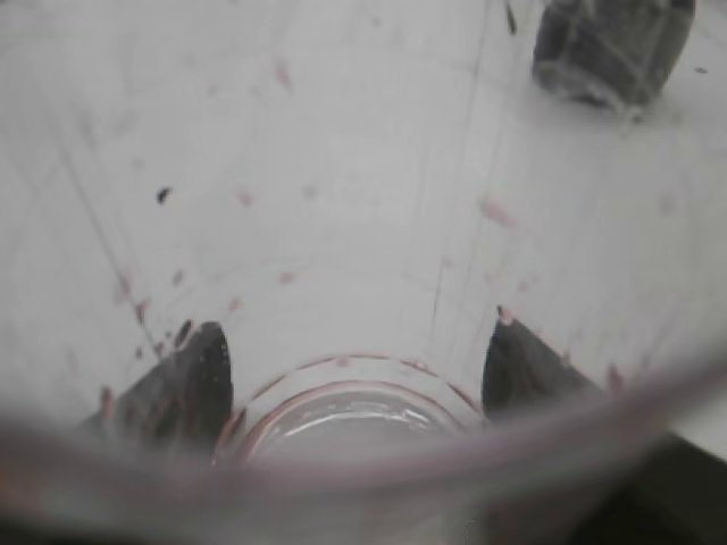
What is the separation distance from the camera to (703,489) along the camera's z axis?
6.4 centimetres

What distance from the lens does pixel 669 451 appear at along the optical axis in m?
0.075

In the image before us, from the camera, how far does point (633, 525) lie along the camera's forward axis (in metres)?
0.066

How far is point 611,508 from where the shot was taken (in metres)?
0.071
